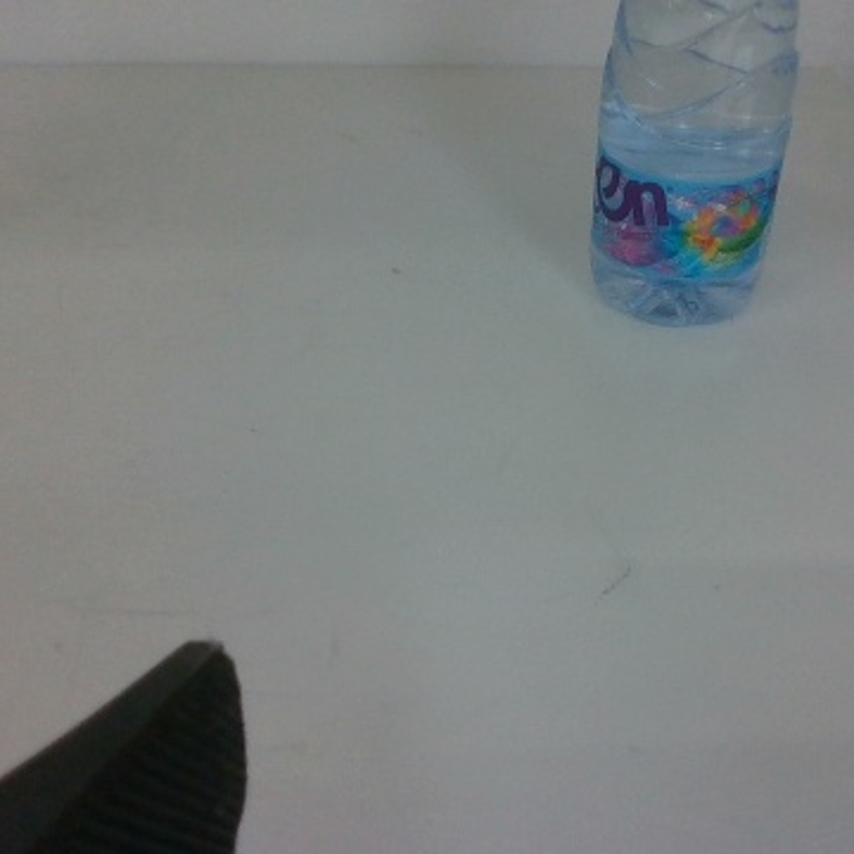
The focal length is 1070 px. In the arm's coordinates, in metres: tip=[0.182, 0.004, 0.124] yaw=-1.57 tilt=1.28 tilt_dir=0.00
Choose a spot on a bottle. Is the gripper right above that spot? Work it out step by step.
Bottle: pixel (703, 62)
Going straight down, the gripper lands: below the image
Error right in the image ≈ 0.053 m
Error up in the image ≈ 0.264 m
Image right, in the arm's axes = (cos(yaw), sin(yaw)) = (cos(-1.57), sin(-1.57)) = (0.001, -1.000)
Image up, in the arm's axes = (-sin(yaw), cos(yaw)) = (1.000, 0.001)
Move = error right × image right + error up × image up = 0.053 × (0.001, -1.000) + 0.264 × (1.000, 0.001) = (0.264, -0.053) m
Target = tip + move = (0.182, 0.004) + (0.264, -0.053) = (0.446, -0.049) m
Distance to move = √(0.264² + (-0.053)²) = 0.269 m
Lined up (within 0.02 m)? 0.269 ≥ 0.02, so no
